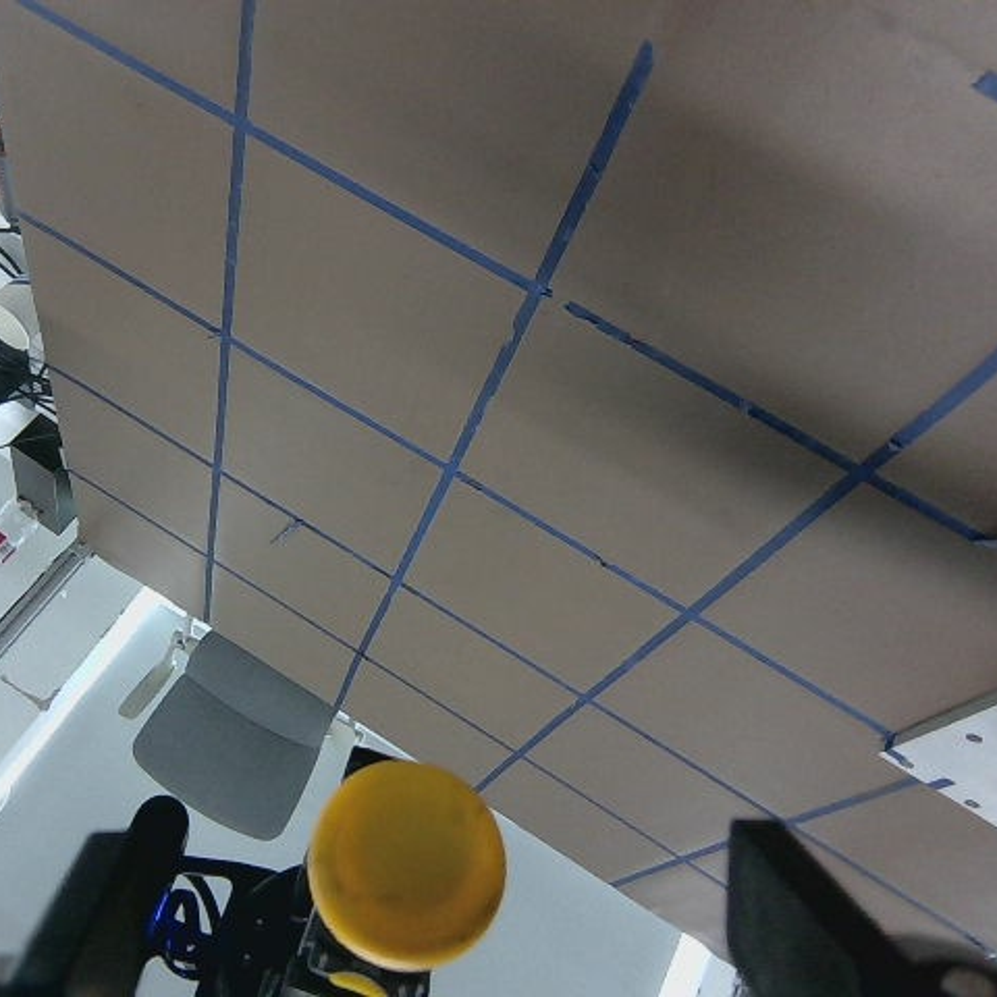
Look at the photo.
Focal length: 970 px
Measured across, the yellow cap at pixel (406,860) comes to 0.043 m.
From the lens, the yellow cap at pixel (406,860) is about 0.216 m away.
